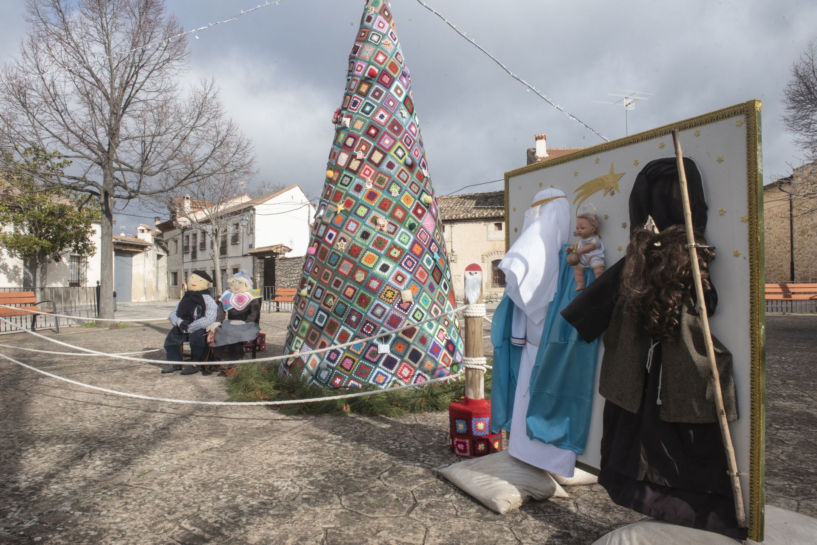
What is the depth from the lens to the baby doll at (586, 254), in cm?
243.6
